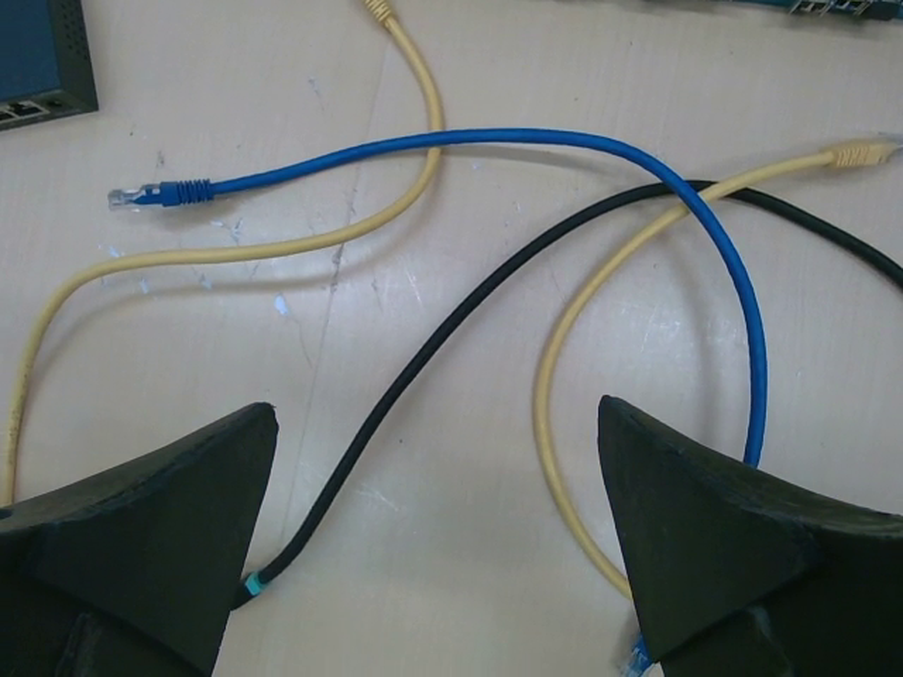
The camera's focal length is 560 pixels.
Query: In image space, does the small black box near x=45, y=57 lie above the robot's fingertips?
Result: yes
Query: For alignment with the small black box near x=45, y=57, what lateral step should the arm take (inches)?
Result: left by 7.1 in
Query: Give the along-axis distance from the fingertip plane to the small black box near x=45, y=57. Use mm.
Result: 182 mm
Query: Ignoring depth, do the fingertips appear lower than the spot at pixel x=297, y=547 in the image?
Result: no
